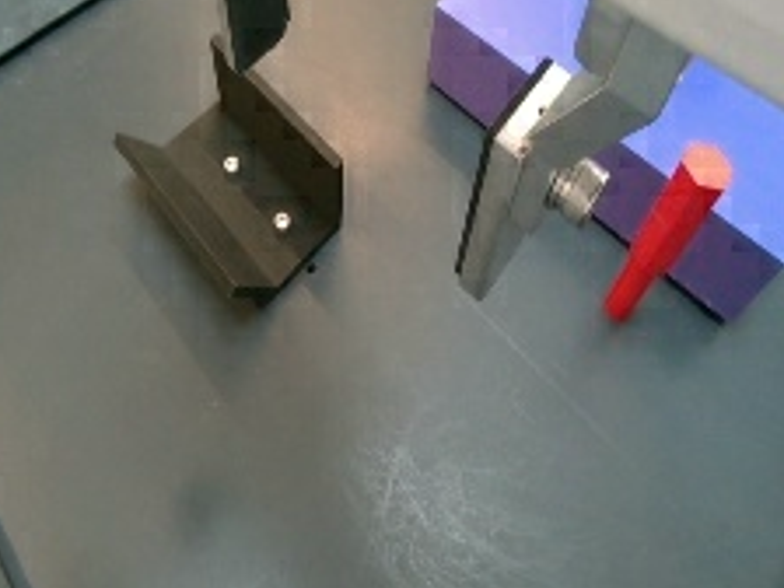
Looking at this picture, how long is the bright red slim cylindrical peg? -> 9.7 centimetres
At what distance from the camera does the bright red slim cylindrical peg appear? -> 24.7 centimetres
